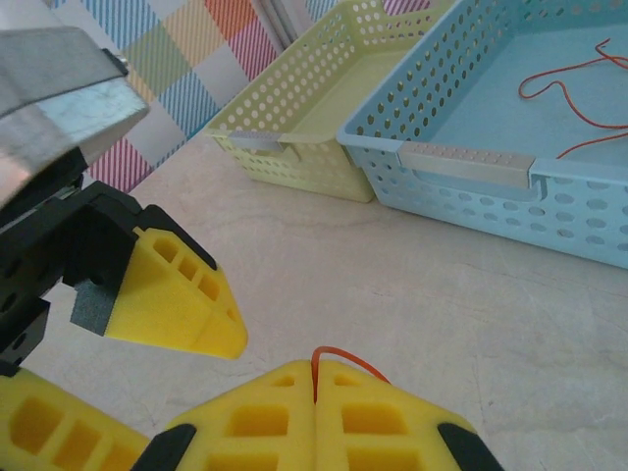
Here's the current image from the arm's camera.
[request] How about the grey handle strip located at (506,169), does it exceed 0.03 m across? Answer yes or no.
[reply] No.
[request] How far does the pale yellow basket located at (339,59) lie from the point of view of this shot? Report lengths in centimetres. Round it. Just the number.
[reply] 54
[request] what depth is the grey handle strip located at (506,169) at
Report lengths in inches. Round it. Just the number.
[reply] 8
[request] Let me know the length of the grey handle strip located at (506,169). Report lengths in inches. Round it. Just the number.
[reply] 3
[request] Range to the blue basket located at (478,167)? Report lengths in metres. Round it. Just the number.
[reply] 0.21
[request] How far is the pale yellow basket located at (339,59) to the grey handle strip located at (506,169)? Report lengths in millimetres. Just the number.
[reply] 406
